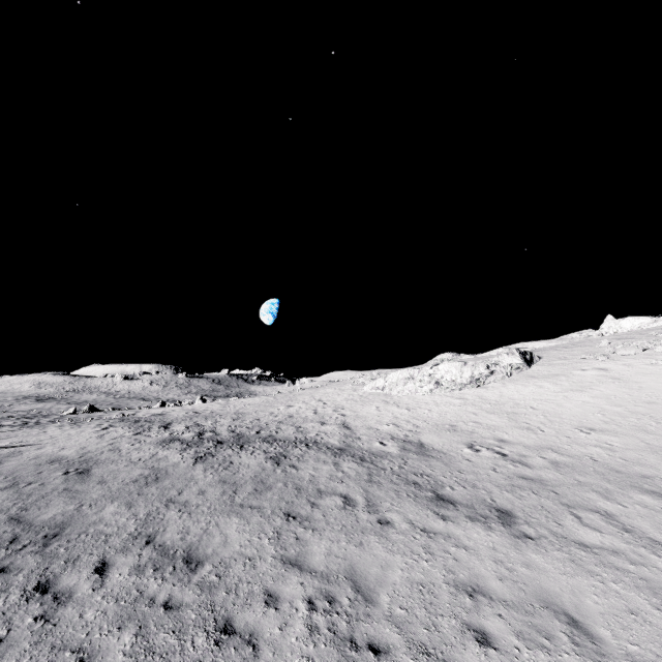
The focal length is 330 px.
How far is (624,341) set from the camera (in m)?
30.0

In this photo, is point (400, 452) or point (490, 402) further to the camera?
point (490, 402)

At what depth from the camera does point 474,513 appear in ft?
34.6

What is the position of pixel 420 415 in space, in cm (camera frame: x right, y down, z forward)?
(623, 587, 2305)

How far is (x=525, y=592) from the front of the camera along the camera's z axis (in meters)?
7.29

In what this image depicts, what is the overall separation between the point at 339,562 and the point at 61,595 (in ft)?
19.4

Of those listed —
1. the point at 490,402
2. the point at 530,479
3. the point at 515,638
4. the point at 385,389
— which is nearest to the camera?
the point at 515,638

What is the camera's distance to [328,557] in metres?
8.34

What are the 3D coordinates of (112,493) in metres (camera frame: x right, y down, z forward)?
(-7.56, 5.63, 11.44)

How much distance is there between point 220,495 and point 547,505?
11.0m

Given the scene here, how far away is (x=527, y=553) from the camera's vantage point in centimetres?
856

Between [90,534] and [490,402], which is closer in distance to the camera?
[90,534]

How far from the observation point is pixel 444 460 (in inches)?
587

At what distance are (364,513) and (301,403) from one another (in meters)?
23.0

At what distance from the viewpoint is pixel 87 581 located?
7215 mm

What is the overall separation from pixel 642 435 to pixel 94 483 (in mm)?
23623

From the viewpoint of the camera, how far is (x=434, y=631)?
628 centimetres

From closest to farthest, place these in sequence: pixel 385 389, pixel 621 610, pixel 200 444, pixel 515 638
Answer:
1. pixel 515 638
2. pixel 621 610
3. pixel 200 444
4. pixel 385 389

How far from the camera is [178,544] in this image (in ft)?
28.3

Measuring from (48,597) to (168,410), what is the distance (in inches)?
1439

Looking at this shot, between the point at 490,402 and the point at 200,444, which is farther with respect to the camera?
the point at 490,402

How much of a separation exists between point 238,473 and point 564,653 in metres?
11.2

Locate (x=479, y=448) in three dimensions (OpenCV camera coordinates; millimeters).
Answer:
(7245, 5730, 16156)
